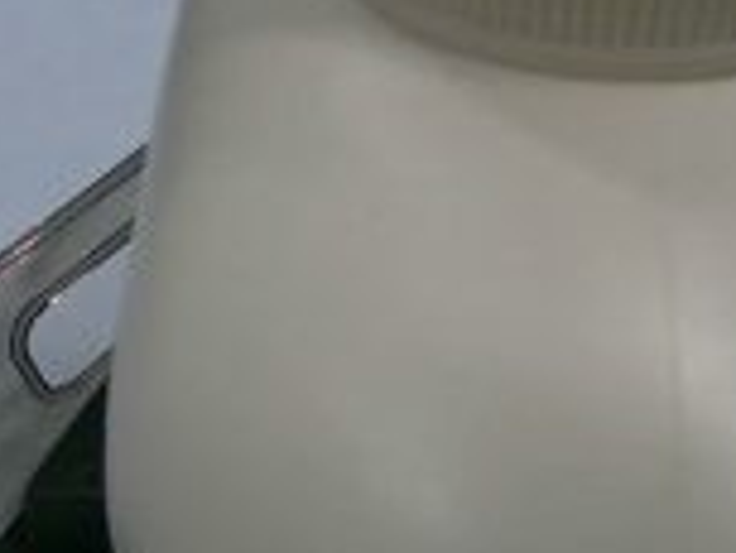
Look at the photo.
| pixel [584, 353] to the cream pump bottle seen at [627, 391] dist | 0.3 cm |
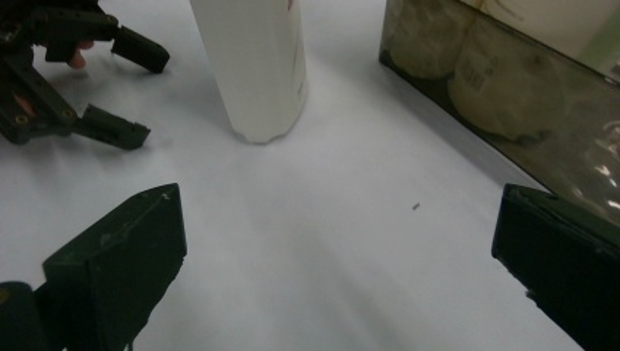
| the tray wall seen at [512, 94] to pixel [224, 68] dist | 16.8 cm |
